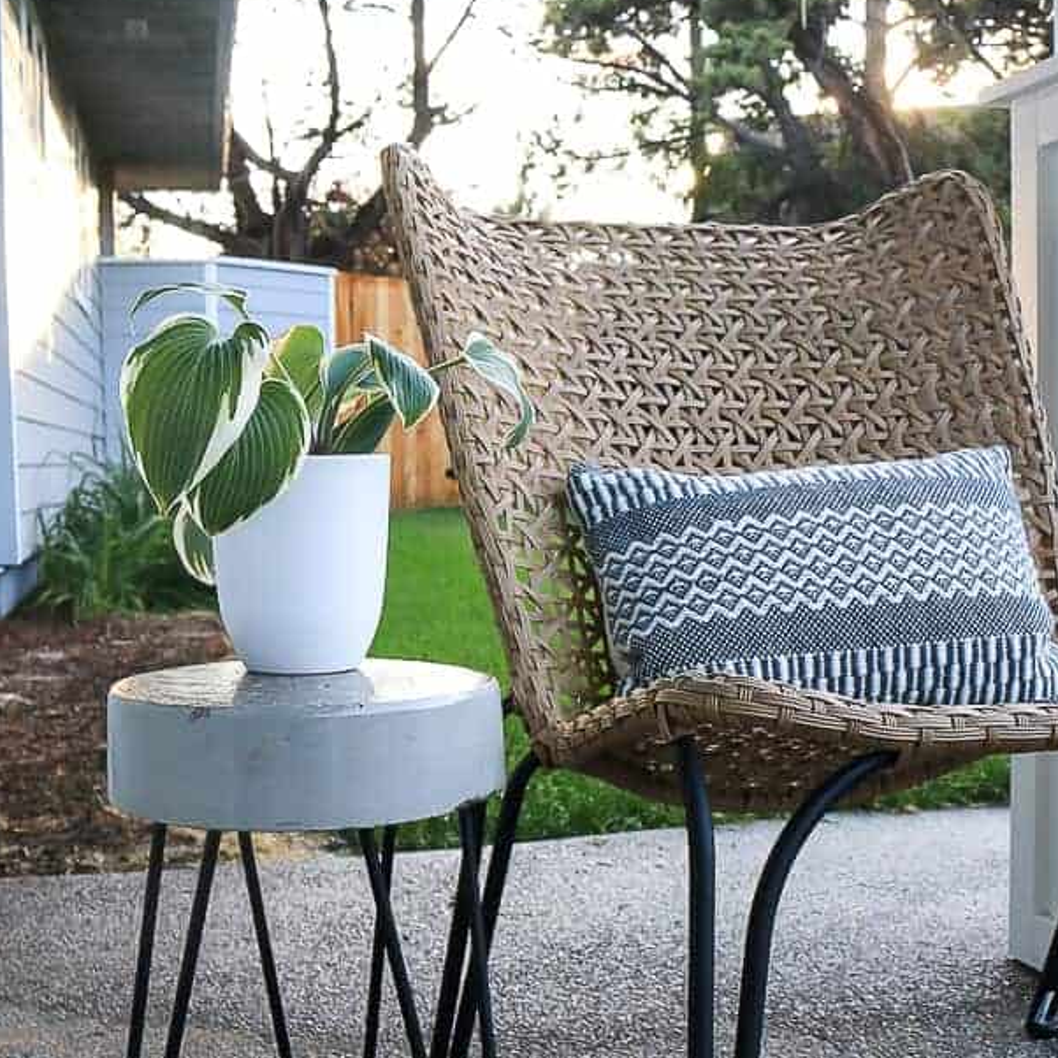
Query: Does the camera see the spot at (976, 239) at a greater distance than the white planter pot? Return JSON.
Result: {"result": true}
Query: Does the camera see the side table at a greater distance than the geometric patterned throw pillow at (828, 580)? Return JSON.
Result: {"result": false}
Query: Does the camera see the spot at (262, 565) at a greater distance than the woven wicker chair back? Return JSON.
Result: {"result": false}
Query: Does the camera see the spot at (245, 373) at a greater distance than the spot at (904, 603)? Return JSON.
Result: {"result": false}
